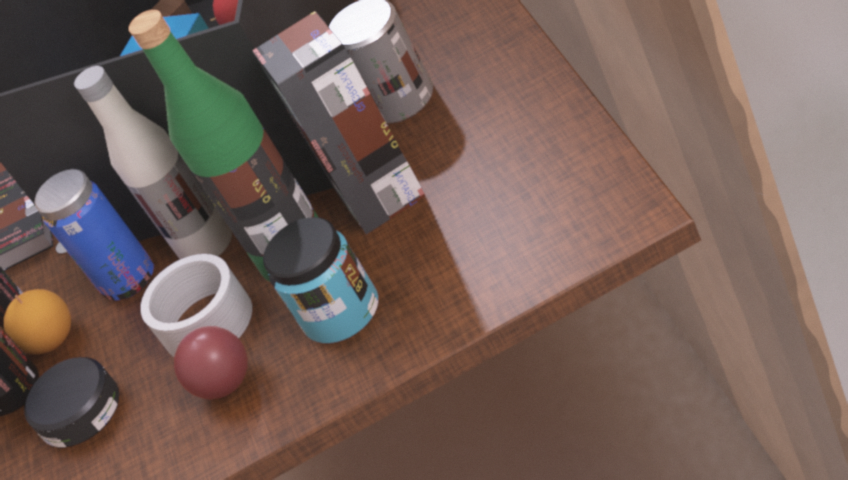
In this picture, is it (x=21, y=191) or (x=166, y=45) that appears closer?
(x=166, y=45)

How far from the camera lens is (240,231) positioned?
4.802 feet

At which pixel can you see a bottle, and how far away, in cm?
[155,171], 149.2 cm

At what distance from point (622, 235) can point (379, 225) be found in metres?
0.252

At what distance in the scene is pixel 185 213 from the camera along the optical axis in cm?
153.1

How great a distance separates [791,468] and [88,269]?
0.969m

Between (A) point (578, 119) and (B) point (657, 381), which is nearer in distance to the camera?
(A) point (578, 119)

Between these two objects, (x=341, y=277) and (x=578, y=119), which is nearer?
(x=341, y=277)

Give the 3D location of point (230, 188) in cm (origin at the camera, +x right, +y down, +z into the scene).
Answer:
(-17.4, -4.6, 141.8)

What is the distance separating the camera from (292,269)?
53.86 inches

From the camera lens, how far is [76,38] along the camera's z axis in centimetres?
177.3

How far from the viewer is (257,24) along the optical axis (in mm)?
1477

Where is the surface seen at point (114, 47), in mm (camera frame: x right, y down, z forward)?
(-364, -226, 1859)

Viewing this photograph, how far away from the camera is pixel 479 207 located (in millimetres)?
1477

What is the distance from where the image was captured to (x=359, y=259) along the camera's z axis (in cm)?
149.2

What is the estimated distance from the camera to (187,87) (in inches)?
53.74

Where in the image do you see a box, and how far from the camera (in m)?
(339,121), 1.428 m

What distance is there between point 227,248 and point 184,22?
0.944ft

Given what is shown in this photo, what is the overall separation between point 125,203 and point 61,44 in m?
0.242
